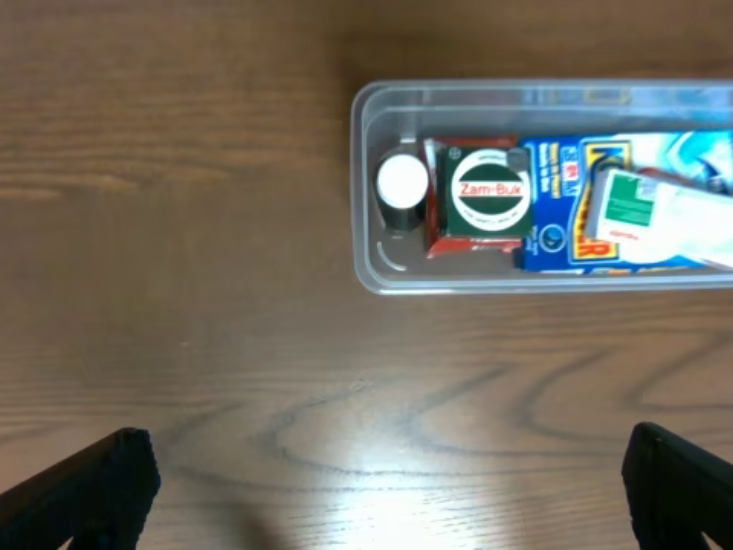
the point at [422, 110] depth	33.3 centimetres
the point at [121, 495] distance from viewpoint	8.5 centimetres
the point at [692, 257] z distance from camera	35.7 centimetres
